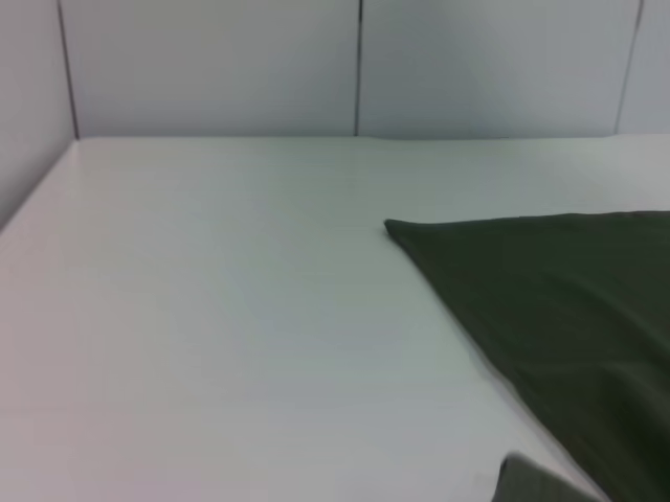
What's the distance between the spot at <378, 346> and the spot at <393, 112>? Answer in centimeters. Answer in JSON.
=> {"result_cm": 55.6}
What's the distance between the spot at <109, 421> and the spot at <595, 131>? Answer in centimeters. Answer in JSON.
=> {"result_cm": 84.6}
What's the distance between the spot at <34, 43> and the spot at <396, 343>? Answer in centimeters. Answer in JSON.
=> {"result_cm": 57.9}
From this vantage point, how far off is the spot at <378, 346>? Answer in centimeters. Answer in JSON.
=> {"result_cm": 41.2}
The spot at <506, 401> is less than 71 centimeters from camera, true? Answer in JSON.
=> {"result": true}
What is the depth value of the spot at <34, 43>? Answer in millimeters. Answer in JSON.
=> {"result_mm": 734}
